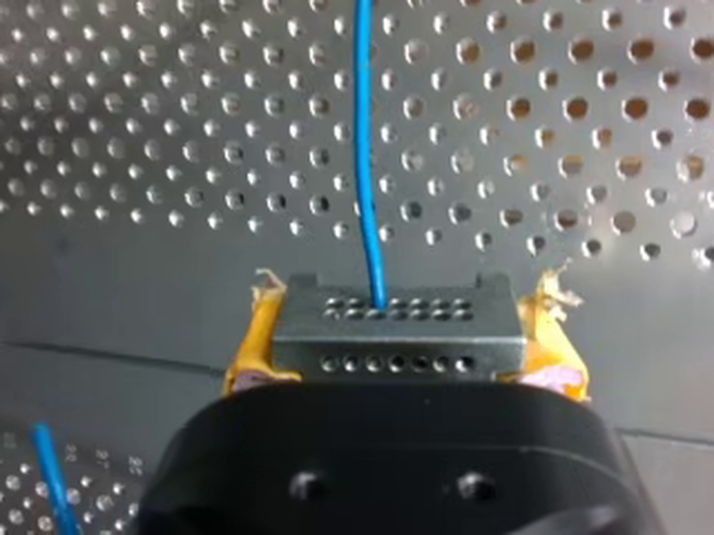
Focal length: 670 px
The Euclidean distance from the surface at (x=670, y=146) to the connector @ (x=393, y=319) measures 0.163 m.
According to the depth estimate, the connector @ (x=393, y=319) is 0.116 m from the camera.
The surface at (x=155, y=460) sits 0.336 m from the camera.
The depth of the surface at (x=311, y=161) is 0.279 m.
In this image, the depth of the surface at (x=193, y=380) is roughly 0.320 m.
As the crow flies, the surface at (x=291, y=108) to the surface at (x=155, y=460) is 0.186 m.
